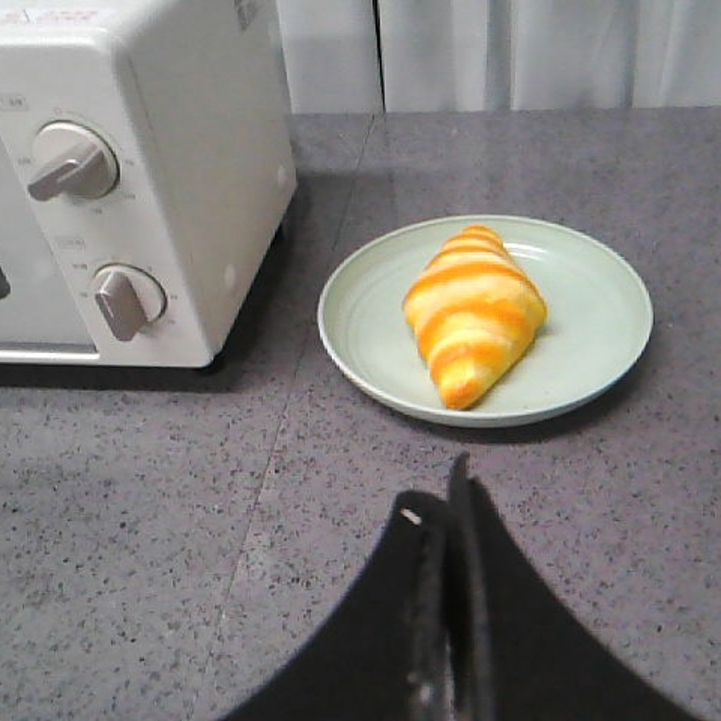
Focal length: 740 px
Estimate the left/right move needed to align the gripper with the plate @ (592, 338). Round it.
4 inches to the right
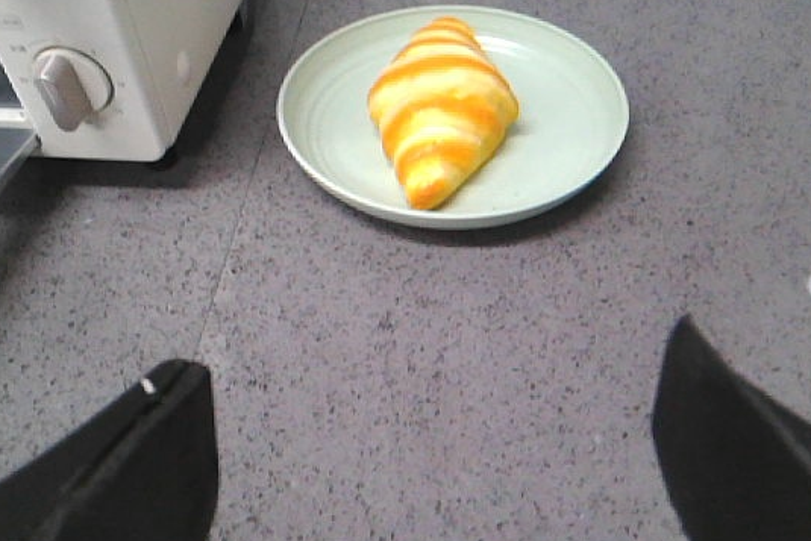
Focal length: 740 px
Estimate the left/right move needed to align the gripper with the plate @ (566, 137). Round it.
3 inches to the right
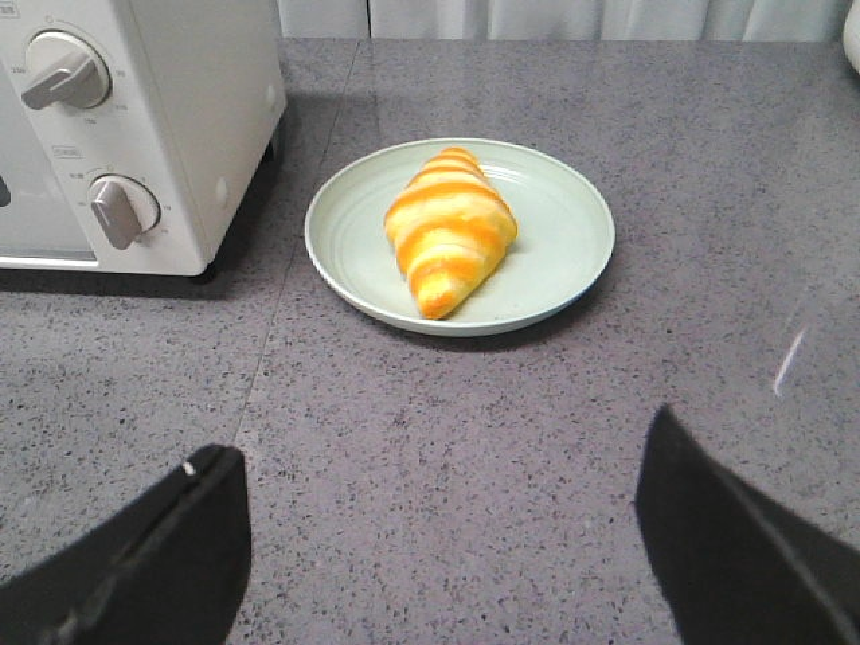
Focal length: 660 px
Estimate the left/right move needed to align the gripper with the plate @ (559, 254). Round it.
3 inches to the right
